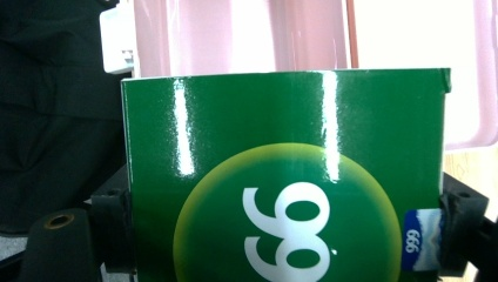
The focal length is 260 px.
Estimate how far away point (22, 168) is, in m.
0.300
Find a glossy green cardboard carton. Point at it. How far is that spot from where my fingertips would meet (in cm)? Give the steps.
Where the fingertips would meet: at (268, 155), depth ≈ 11.2 cm
Glossy green cardboard carton: at (284, 161), depth ≈ 6.6 cm
Ahead = object depth - fingertip depth = 6.6 - 11.2 = -4.6 cm
Right of the fingertips ≈ 0.1 cm
Down from the fingertips ≈ -0.1 cm
Distance = sqrt(ahead^2 + right^2 + down^2) = sqrt((-4.6)^2 + 0.1^2 + (-0.1)^2) = 4.6 cm
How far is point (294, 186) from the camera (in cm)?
6.7
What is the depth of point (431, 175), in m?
0.068
